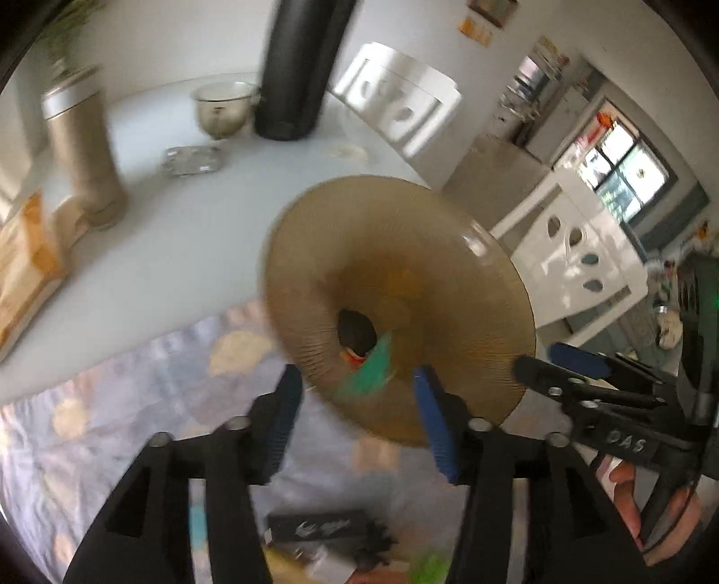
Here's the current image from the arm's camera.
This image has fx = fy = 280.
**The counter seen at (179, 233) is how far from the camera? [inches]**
10.1 inches

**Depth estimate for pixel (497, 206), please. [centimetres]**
215.5 centimetres

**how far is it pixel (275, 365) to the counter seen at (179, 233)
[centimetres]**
18.5 centimetres

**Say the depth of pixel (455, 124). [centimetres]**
116.1 centimetres

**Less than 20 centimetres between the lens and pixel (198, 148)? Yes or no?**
no

